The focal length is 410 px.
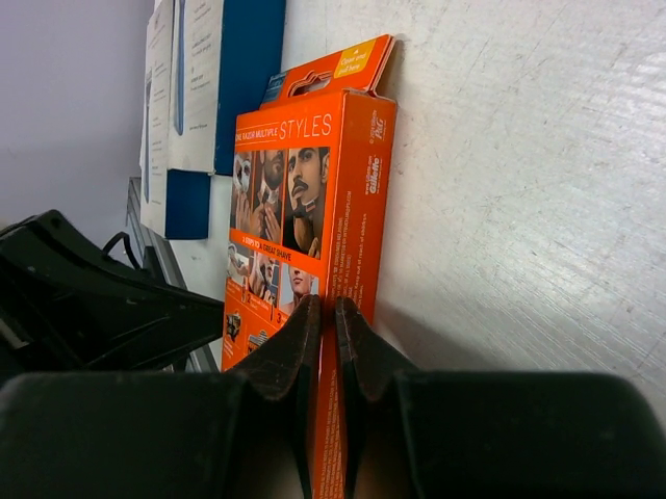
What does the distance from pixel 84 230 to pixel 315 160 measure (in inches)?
26.11

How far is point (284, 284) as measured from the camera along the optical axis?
166 millimetres

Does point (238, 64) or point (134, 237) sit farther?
point (134, 237)

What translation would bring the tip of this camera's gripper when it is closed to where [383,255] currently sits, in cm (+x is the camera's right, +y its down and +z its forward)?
(2.3, -1.6, 0.5)

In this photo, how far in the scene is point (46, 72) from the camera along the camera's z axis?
1.766 feet

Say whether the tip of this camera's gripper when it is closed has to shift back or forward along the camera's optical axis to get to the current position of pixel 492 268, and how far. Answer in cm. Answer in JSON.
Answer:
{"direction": "back", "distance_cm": 3.4}

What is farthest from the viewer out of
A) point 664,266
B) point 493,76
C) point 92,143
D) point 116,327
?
point 92,143

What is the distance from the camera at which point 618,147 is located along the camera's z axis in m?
0.089

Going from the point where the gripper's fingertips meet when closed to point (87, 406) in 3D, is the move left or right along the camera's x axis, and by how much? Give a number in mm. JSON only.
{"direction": "left", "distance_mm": 16}

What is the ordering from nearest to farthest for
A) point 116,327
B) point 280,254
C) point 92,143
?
point 280,254, point 116,327, point 92,143

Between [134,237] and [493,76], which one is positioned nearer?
[493,76]

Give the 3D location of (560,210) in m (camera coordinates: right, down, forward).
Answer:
(0.056, -0.009, 0.099)

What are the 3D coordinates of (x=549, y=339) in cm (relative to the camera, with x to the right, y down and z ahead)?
(5.5, 2.3, 10.2)

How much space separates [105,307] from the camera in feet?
0.700

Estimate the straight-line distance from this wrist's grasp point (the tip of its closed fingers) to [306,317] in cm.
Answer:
3.3

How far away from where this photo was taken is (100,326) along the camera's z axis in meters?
0.215

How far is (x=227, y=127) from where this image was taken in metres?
0.208

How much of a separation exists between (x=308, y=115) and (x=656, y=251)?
0.111 meters

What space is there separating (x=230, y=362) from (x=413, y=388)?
199 mm

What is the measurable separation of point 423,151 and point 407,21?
47mm

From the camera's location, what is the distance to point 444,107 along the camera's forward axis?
0.422ft

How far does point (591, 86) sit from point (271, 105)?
147 millimetres

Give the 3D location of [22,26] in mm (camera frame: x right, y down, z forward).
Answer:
(-383, -276, 504)

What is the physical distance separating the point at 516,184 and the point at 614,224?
26 millimetres

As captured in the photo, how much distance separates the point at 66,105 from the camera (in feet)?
1.865

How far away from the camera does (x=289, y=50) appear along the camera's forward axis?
21.3 centimetres

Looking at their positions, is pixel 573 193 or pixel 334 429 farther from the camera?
pixel 334 429
